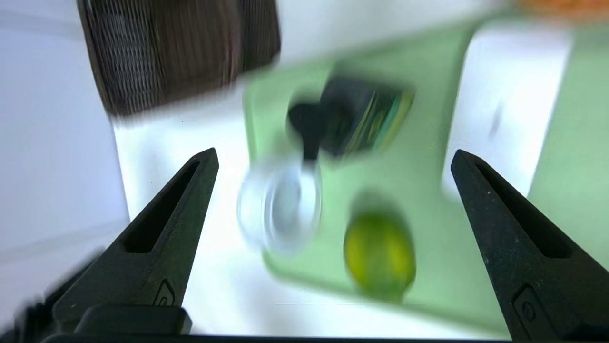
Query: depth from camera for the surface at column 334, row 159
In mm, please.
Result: 227 millimeters
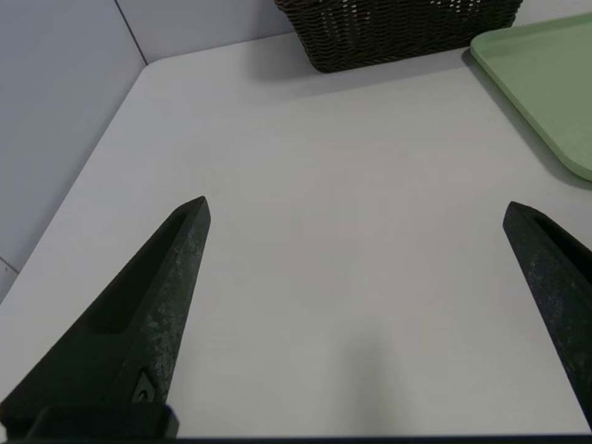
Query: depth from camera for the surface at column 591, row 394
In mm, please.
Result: 79 millimeters
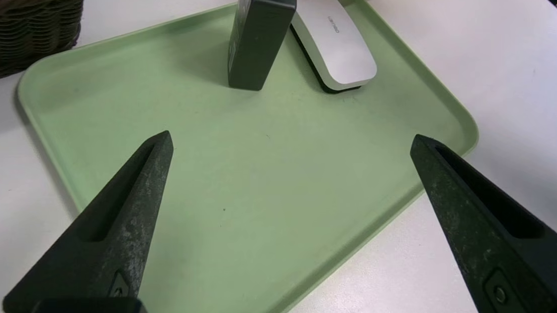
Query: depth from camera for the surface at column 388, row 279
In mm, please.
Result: 270 millimeters
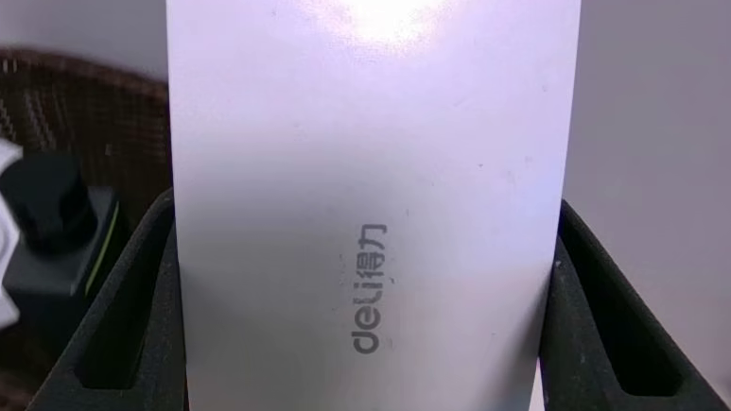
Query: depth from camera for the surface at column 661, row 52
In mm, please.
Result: 248 millimeters
